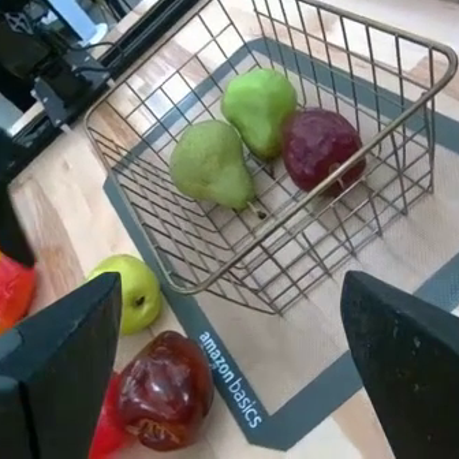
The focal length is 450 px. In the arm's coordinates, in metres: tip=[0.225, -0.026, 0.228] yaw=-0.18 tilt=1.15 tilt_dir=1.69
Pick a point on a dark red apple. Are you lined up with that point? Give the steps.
Dark red apple: at (321, 148)
Going straight down, the gripper lands: below the picture
Gap right in the picture ≈ -0.002 m
Gap up in the picture ≈ 0.215 m
Picture right, in the arm's axes = (cos(yaw), sin(yaw)) = (cos(-0.18), sin(-0.18)) = (0.984, -0.179)
Picture up, in the arm's axes = (-sin(yaw), cos(yaw)) = (0.179, 0.984)
Move = gap right × picture right + gap up × picture up = -0.002 × (0.984, -0.179) + 0.215 × (0.179, 0.984) = (0.037, 0.212) m
Goal = tip + move = (0.225, -0.026) + (0.037, 0.212) = (0.262, 0.186) m
Length of the move = √(0.037² + 0.212²) = 0.215 m
Lined up (within 0.02 m)? 0.215 ≥ 0.02, so no
